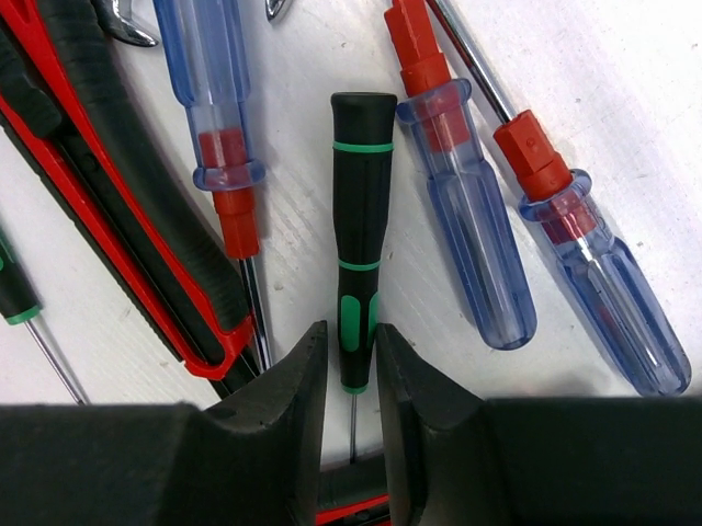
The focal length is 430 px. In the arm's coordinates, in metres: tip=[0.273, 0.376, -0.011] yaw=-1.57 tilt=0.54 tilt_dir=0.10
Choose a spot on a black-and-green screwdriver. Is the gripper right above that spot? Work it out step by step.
Black-and-green screwdriver: pixel (364, 115)
Spot straight below the gripper: (350, 333)
Offset right in the image ≈ 0.006 m
Offset up in the image ≈ 0.070 m
Image right, in the arm's axes = (cos(yaw), sin(yaw)) = (cos(-1.57), sin(-1.57)) = (0.001, -1.000)
Image up, in the arm's axes = (-sin(yaw), cos(yaw)) = (1.000, 0.001)
Move = offset right × image right + offset up × image up = 0.006 × (0.001, -1.000) + 0.070 × (1.000, 0.001) = (0.070, -0.006) m
Goal = tip + move = (0.273, 0.376) + (0.070, -0.006) = (0.343, 0.370) m
Length of the move = √(0.070² + (-0.006)²) = 0.070 m
Lined up (within 0.02 m)? 0.070 ≥ 0.02, so no
